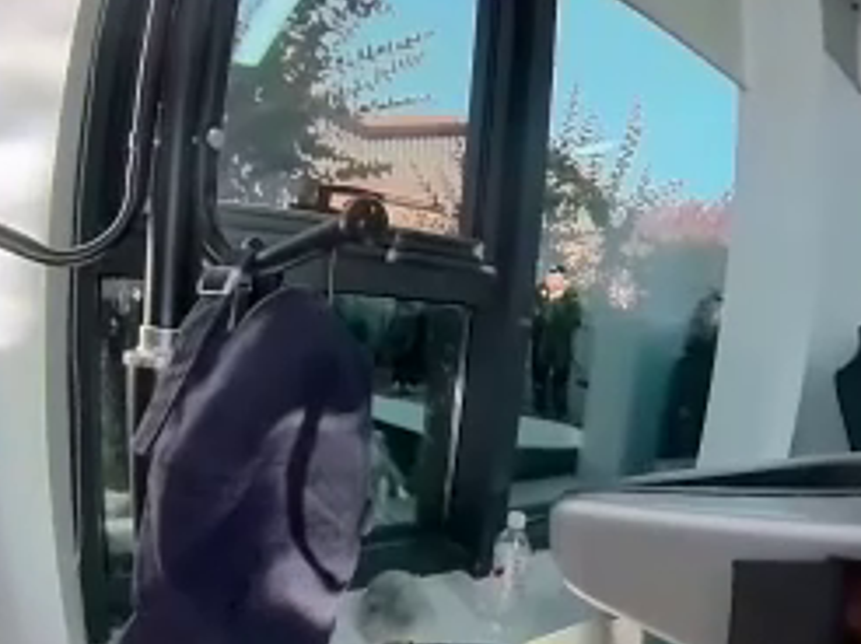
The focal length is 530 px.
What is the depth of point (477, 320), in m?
1.081
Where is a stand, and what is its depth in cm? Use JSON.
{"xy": [197, 33], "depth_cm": 25.3}
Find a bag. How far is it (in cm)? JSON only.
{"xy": [253, 491], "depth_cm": 21.7}
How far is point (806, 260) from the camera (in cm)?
125.3
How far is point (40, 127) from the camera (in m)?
0.416
